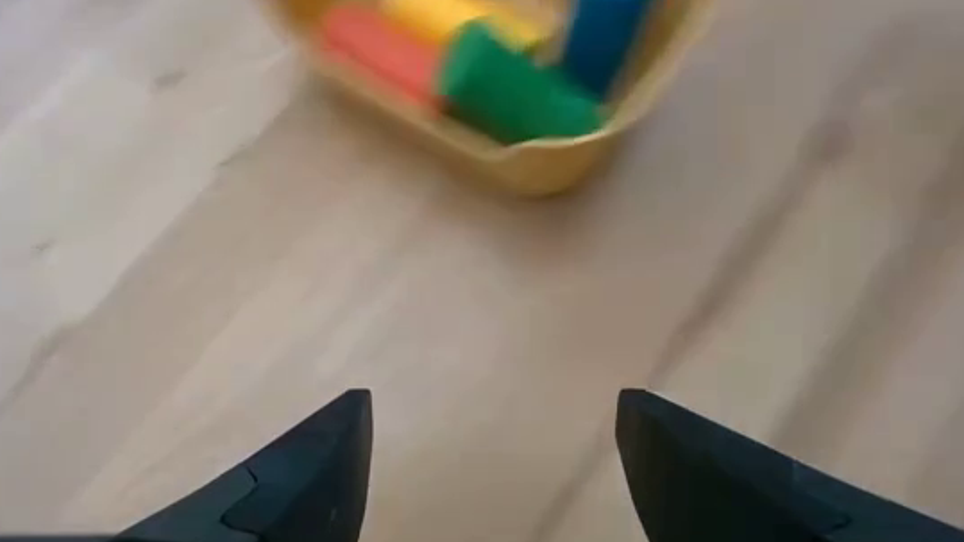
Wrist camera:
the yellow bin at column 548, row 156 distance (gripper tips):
10.6 cm
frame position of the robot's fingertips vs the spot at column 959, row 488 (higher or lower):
higher
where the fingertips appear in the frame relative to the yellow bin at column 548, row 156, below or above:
below
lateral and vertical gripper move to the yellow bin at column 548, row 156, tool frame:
2.5 cm to the right / 4.1 cm up
